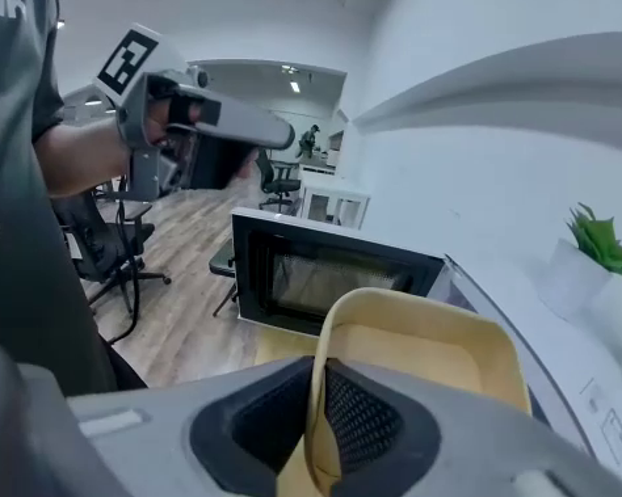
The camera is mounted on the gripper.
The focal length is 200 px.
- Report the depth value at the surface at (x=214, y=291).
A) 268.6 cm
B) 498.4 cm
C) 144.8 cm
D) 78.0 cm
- C
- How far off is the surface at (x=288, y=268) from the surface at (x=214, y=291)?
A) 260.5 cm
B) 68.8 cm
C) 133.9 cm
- C
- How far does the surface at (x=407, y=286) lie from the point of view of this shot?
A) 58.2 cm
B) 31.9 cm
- B
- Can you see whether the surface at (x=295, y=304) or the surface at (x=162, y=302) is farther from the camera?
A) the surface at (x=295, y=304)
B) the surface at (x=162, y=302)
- B
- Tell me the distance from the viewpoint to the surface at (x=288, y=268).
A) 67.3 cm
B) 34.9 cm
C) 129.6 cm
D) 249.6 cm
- B
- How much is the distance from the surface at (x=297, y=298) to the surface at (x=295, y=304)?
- 1.9 cm
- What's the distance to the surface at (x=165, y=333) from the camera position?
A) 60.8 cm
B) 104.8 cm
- B
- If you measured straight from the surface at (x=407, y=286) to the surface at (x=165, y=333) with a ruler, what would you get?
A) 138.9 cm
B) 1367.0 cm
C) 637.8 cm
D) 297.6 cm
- A
